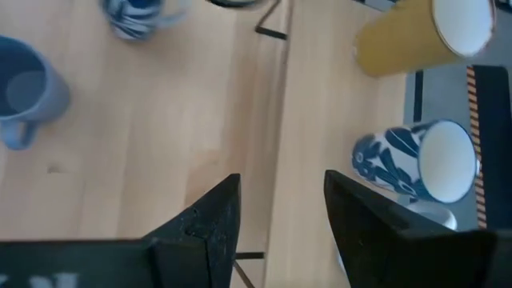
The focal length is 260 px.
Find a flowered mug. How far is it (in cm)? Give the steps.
Position in the image: (414, 159)
Edge pixels: (409, 126), (421, 199)
Span in pixels = sqrt((421 - 409)^2 + (199 - 126)^2) = 74 px
Physical span: about 7.7 cm
Distance from the camera = focal length * physical span / span in pixels = 260 * 7.7 / 74 = 27.1 cm
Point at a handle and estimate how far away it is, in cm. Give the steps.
Position in the image: (18, 135)
Edge pixels: (18, 150), (20, 121)
Span in pixels = sqrt((20 - 18)^2 + (150 - 121)^2) = 29 px
Physical span: about 3.3 cm
Distance from the camera = focal length * physical span / span in pixels = 260 * 3.3 / 29 = 29.6 cm
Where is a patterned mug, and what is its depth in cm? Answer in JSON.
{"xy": [136, 18], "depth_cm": 33.0}
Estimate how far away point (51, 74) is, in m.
0.289
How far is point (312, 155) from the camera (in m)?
0.328
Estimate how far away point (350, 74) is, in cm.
35.2
